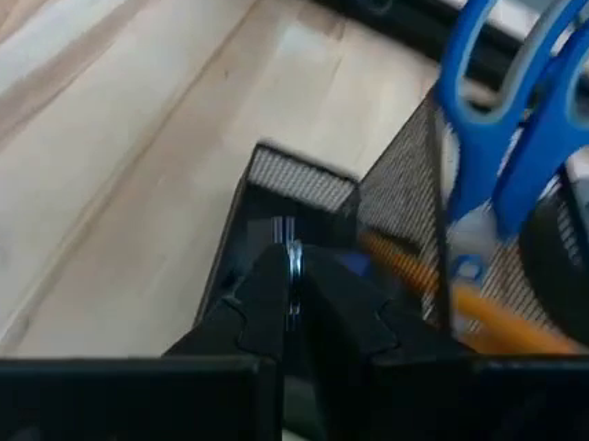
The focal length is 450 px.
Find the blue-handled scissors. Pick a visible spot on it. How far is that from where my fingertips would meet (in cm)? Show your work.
Where the fingertips would meet: pixel (301, 266), depth ≈ 10.9 cm
Blue-handled scissors: pixel (560, 131), depth ≈ 15.1 cm
Ahead = object depth − fingertip depth = 15.1 − 10.9 = 4.2 cm
Right of the fingertips ≈ 9.3 cm
Down from the fingertips ≈ -3.9 cm
Total distance = √(ahead² + right² + down²) = √(4.2² + 9.3² + (-3.9)²) = 10.9 cm
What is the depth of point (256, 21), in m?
0.321
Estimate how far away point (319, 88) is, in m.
0.300
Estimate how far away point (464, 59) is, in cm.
15.2
